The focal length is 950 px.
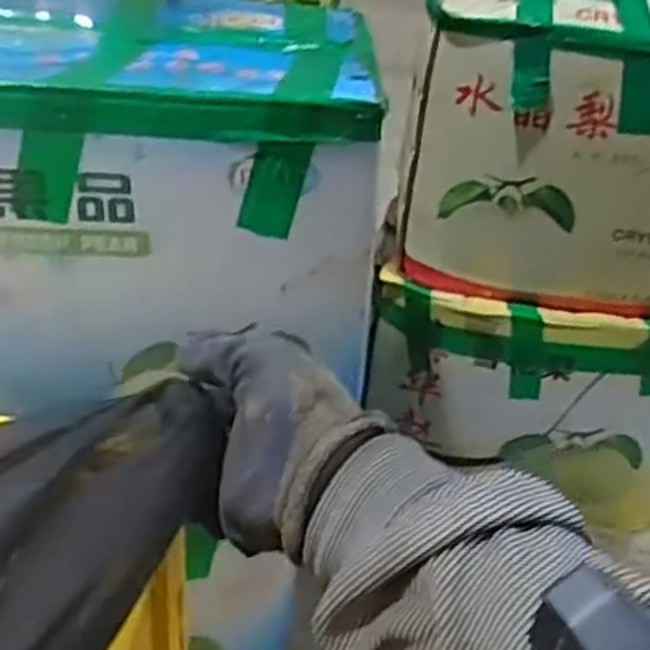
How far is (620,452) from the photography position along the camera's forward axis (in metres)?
1.386

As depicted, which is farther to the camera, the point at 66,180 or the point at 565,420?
the point at 565,420

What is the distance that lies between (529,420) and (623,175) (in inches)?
15.46

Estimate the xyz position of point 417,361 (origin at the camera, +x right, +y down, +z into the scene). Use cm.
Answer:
(13.3, 5.2, 136.5)

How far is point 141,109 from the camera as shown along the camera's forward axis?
2.289 ft

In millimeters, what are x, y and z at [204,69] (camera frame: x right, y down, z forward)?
(-94, -200, 754)

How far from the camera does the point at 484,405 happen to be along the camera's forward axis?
4.538ft

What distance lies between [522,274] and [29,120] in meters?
0.761

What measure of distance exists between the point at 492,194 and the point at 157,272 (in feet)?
1.978

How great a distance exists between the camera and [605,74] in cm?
111.2

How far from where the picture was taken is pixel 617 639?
25.4cm

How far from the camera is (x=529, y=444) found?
4.620ft

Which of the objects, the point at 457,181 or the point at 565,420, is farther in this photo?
the point at 565,420

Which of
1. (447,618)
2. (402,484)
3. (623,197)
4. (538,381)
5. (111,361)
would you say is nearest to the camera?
(447,618)

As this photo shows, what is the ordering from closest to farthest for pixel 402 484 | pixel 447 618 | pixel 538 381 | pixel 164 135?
pixel 447 618 → pixel 402 484 → pixel 164 135 → pixel 538 381

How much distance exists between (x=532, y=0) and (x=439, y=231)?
31.5cm

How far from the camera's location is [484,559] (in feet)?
1.063

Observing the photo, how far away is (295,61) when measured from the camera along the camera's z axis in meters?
0.795

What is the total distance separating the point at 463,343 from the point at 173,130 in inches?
28.10

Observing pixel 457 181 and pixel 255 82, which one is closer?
pixel 255 82

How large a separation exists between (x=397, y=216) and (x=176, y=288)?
2.029 ft

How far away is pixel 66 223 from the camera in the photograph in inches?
28.80

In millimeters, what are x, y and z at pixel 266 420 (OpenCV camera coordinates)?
(-25, 41, 405)
